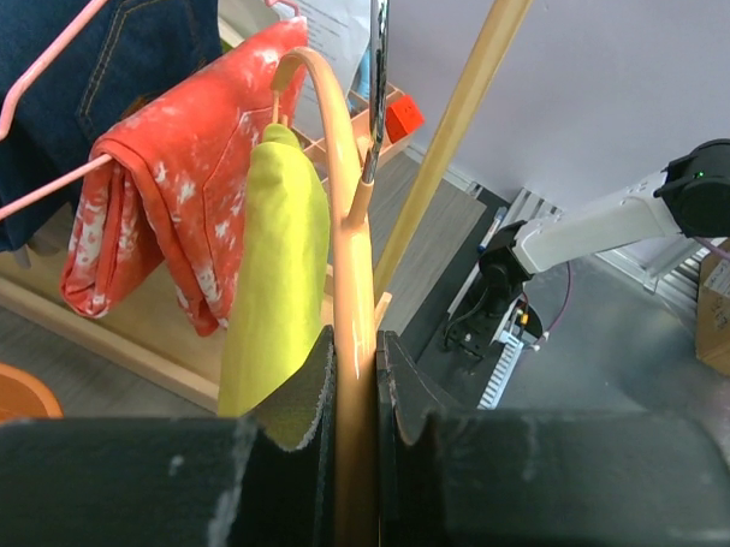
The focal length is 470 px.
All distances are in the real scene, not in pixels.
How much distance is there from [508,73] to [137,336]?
2.413ft

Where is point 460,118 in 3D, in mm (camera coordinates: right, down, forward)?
(58, -95, 287)

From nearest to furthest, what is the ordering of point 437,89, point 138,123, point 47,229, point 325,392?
1. point 325,392
2. point 138,123
3. point 47,229
4. point 437,89

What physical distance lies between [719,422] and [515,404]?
36.6 cm

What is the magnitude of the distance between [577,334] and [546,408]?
16.1 cm

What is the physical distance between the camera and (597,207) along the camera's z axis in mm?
548

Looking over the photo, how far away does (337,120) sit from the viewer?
6.63 inches

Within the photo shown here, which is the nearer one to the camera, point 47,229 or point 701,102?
point 47,229

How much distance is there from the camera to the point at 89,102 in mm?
328

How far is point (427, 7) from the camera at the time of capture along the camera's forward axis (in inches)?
32.73

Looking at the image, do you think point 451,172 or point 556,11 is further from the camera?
point 451,172

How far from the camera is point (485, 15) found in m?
0.79

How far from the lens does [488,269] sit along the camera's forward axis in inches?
25.52

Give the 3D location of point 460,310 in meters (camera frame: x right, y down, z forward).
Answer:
(0.149, 0.058, 0.737)

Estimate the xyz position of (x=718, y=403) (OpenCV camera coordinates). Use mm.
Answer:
(590, 217, 769)

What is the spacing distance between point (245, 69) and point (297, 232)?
239 millimetres

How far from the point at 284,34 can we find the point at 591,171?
0.66 m

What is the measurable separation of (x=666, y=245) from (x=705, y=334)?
0.575 feet

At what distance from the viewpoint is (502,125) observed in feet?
2.97

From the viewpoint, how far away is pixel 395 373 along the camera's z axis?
103 millimetres

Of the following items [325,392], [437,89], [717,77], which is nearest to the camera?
[325,392]

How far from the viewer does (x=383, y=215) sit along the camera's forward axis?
32.98 inches

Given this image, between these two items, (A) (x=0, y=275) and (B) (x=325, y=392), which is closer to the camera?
(B) (x=325, y=392)
